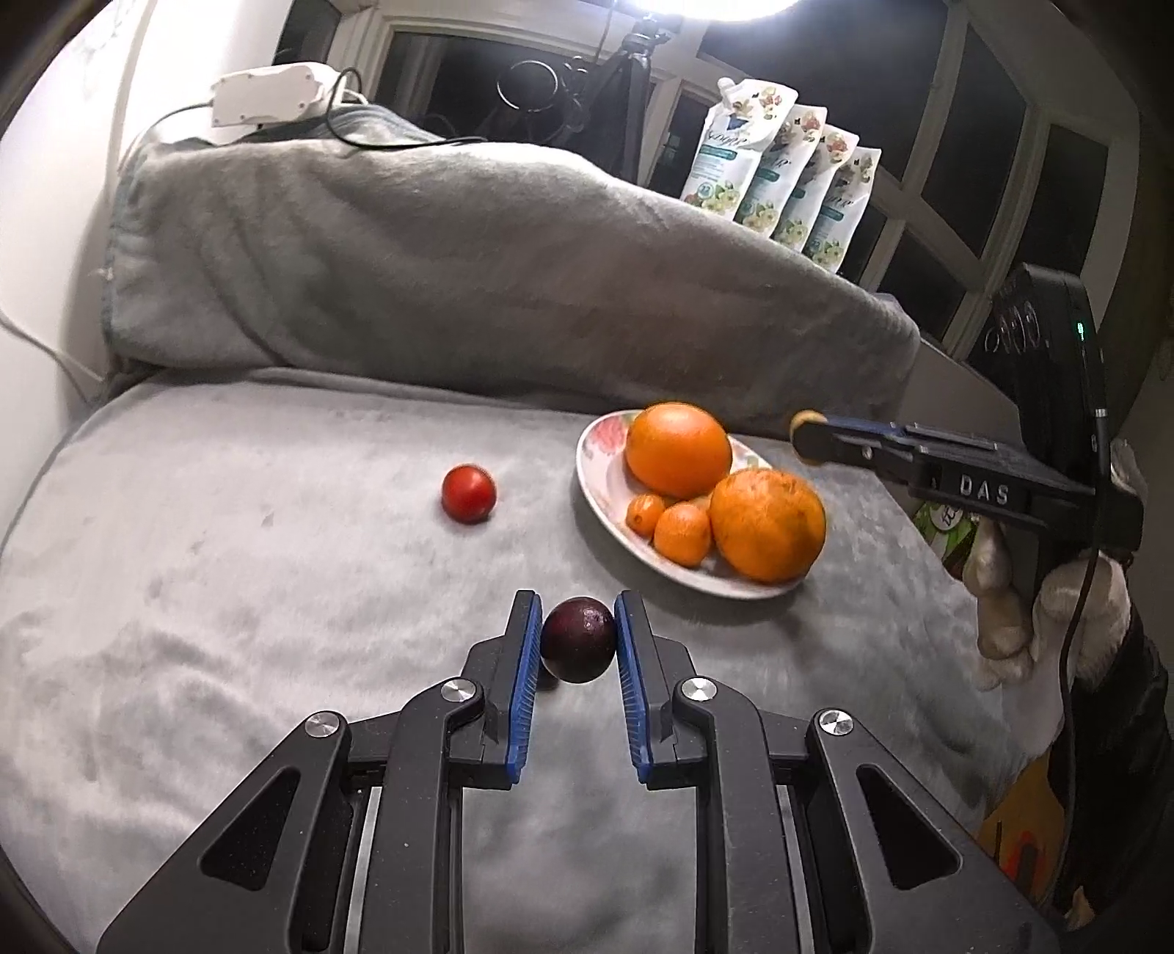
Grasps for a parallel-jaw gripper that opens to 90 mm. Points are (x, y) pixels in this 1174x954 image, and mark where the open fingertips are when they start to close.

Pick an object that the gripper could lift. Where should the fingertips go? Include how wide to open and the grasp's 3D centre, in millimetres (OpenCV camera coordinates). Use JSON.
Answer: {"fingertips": [[423, 496], [511, 508]], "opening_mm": 53, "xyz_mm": [-65, 9, 260]}

